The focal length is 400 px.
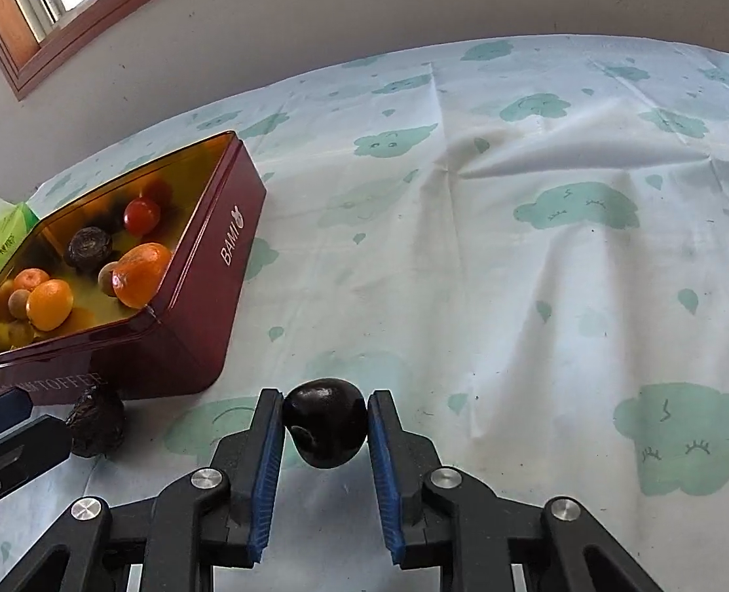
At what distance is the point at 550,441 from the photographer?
4.45 inches

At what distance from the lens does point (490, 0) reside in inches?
17.87

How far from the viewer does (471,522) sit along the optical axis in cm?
6.4

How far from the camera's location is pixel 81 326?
0.769ft

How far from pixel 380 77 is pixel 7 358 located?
434 mm

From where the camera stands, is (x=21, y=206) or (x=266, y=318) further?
(x=21, y=206)

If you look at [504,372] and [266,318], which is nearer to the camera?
[504,372]

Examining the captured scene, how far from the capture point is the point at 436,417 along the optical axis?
0.132m

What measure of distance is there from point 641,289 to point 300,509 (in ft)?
0.519

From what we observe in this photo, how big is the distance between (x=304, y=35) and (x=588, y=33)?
0.448m

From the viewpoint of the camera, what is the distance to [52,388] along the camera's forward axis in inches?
6.72

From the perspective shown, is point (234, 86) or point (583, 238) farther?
point (234, 86)

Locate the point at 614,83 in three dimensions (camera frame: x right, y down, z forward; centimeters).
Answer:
(23.6, -19.4, 28.2)

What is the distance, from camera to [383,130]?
0.302m

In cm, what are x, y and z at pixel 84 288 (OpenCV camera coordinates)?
(-22.3, -0.7, 26.7)

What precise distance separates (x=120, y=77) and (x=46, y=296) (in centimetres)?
64.1

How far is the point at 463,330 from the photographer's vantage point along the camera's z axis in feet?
0.508
